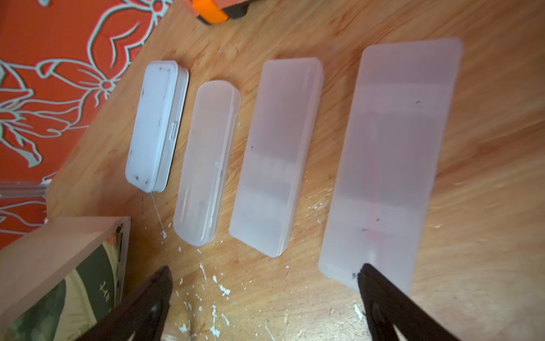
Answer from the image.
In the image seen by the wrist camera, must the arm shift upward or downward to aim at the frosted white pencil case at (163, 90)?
Seen from the hand camera, aiming at the frosted white pencil case at (163, 90) calls for a shift up.
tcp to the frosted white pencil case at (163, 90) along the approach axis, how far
Only counting the approach direction, the frosted white pencil case at (163, 90) is forward of the fingertip plane by 10.4in.
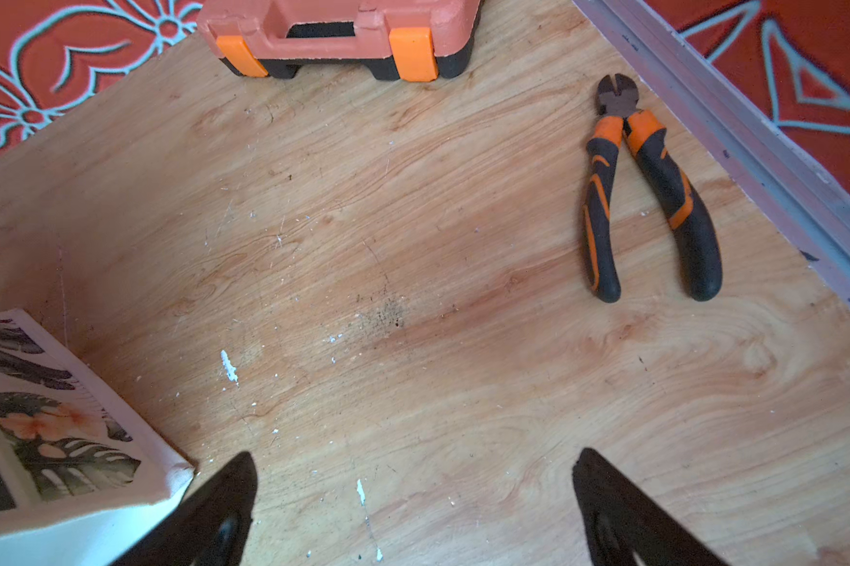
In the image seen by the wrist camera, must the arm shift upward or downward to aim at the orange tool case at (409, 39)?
Seen from the hand camera, aiming at the orange tool case calls for a shift up.
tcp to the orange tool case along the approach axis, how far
Only counting the approach direction, the orange tool case is forward of the fingertip plane by 9.6in.
